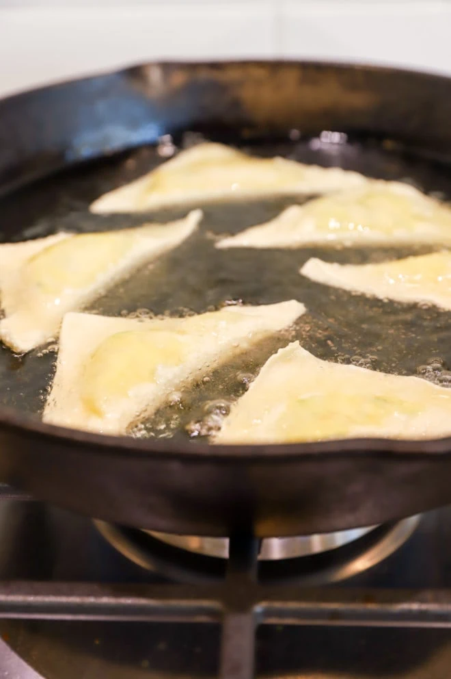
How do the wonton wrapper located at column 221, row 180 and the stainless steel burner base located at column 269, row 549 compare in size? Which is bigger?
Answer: wonton wrapper
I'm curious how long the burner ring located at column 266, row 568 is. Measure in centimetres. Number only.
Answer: 10.8
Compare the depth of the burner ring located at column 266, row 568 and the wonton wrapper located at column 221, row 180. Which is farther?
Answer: wonton wrapper
